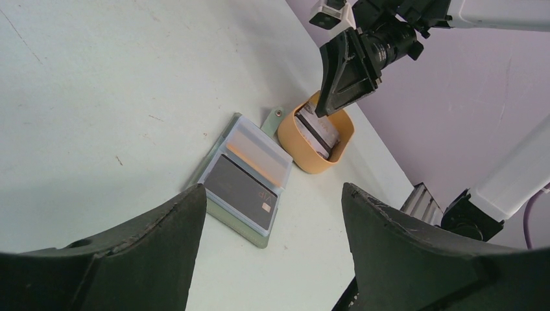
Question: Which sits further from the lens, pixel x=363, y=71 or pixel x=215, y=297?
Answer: Pixel x=363, y=71

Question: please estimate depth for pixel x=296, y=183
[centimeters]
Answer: 39.4 cm

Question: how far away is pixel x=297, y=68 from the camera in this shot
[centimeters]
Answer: 60.5 cm

